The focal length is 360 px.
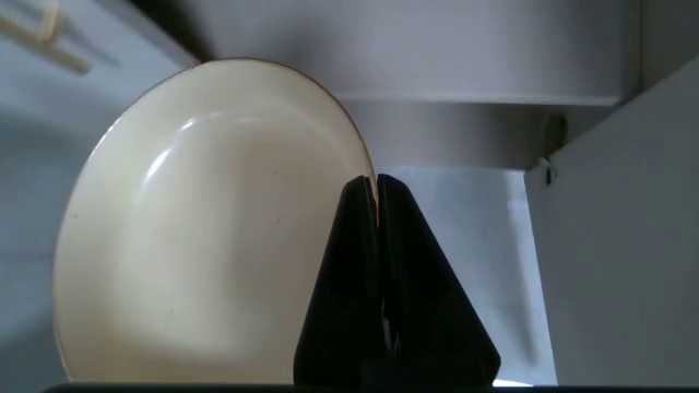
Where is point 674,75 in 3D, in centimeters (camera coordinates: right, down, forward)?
(24.2, -8.9, 26.2)

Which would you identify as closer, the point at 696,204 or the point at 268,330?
the point at 268,330

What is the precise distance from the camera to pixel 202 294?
159 mm

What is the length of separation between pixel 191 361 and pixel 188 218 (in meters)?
0.062

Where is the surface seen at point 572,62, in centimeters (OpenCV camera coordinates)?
(21.7, -12.9, 34.1)

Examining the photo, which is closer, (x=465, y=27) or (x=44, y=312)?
(x=465, y=27)

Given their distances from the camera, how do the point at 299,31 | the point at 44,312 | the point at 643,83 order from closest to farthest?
the point at 643,83 → the point at 299,31 → the point at 44,312

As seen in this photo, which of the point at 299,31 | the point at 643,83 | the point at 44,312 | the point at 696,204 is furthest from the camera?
the point at 44,312

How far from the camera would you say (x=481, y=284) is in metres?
0.707

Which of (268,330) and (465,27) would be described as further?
(465,27)

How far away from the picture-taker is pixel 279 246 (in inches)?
6.09

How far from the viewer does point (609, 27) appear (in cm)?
33.9

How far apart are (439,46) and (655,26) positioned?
18.2cm

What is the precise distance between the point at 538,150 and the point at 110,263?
603 mm

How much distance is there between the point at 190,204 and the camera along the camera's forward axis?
167 millimetres

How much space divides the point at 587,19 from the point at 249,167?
37.0 centimetres

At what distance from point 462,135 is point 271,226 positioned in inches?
21.48

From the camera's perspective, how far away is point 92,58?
26.7 cm

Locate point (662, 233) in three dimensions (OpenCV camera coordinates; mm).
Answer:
(252, 30, 283)

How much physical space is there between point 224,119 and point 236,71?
0.025 m

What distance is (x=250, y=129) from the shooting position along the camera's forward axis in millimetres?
162

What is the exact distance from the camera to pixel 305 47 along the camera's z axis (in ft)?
1.310

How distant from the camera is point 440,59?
0.370 m
